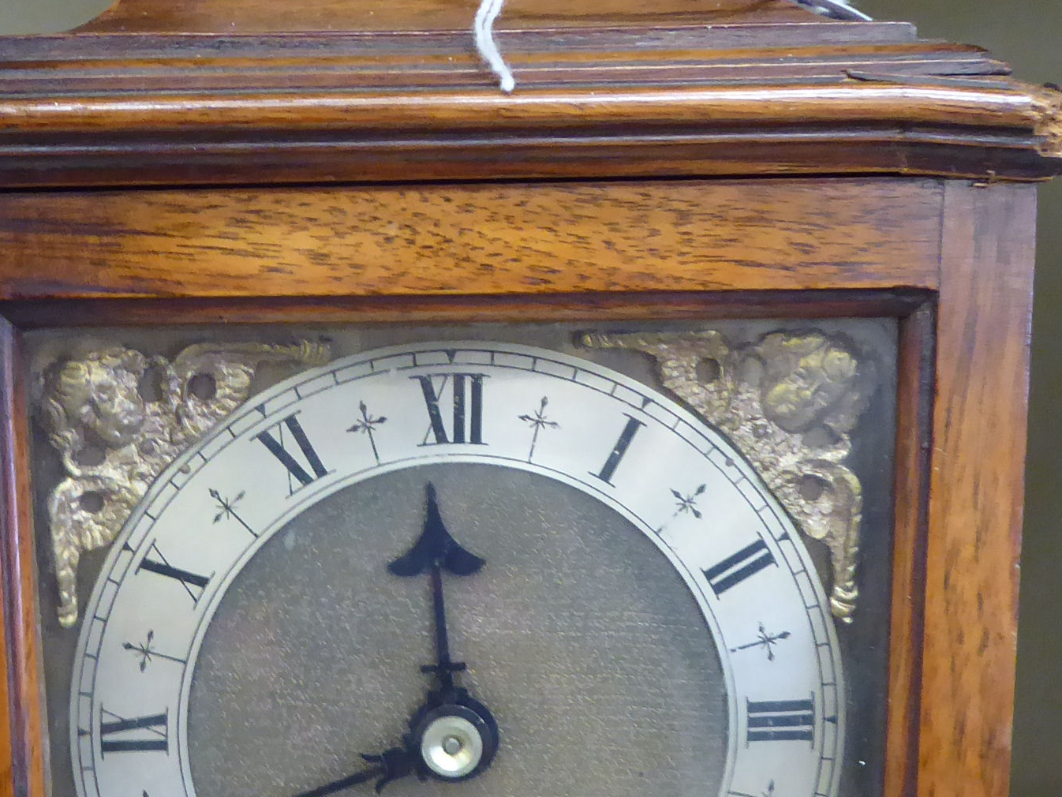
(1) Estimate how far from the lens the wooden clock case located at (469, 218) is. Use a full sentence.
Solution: The wooden clock case located at (469, 218) appears at a camera distance of 0.369 m.
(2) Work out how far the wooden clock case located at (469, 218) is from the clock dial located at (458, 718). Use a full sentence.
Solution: The Euclidean distance from the wooden clock case located at (469, 218) to the clock dial located at (458, 718) measures 0.079 m.
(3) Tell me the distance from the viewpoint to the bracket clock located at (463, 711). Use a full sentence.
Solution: The z-distance from the camera to the bracket clock located at (463, 711) is 0.389 m.
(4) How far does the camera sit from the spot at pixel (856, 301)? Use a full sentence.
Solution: Judging by eye, the spot at pixel (856, 301) is 0.375 m from the camera.
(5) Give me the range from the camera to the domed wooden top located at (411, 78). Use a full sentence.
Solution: Judging by eye, the domed wooden top located at (411, 78) is 0.363 m from the camera.
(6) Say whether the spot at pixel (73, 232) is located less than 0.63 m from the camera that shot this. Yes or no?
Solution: yes
